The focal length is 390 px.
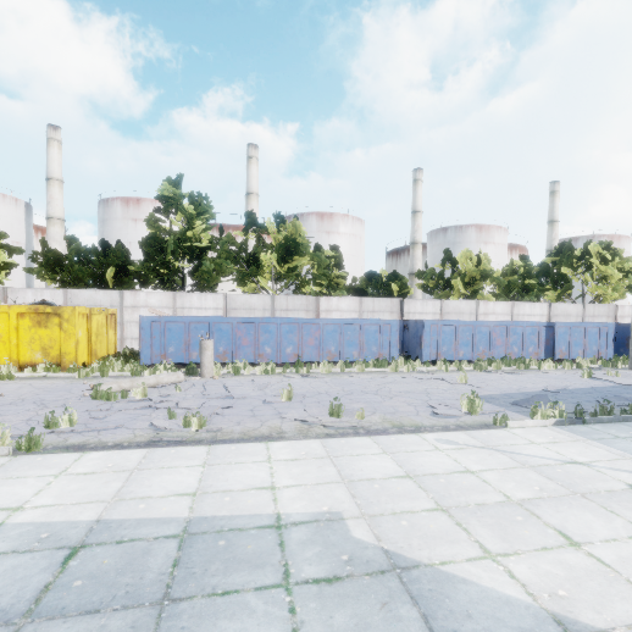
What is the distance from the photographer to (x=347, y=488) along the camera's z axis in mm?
5210

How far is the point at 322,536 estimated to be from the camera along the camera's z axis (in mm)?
4053

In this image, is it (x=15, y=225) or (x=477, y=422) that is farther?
(x=15, y=225)

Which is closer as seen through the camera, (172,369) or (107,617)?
(107,617)

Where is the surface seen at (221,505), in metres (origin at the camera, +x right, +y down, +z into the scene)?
(-1.15, 2.35, 4.77)

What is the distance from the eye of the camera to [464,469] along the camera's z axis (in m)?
5.86

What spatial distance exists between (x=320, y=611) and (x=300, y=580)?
0.42 m

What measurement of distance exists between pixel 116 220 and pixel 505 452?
55.5m

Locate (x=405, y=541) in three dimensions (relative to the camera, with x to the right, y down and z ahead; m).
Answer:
(0.95, 2.37, 3.93)

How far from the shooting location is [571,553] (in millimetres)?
3657

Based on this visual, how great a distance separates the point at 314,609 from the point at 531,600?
1.81 metres

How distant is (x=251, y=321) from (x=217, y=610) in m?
15.1

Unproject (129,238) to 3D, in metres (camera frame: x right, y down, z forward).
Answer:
(-23.44, -9.67, 51.72)

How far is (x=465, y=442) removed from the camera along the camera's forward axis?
7173mm

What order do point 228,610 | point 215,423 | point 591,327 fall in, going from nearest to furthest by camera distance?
point 228,610
point 215,423
point 591,327

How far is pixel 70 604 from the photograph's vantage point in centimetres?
314

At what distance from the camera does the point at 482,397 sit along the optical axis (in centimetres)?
1146

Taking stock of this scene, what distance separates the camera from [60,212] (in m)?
51.4

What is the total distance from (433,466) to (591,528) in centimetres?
224

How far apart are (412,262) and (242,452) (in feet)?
186

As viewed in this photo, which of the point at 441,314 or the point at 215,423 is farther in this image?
the point at 441,314

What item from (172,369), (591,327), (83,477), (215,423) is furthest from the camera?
(591,327)

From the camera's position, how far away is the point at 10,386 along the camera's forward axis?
13.0m
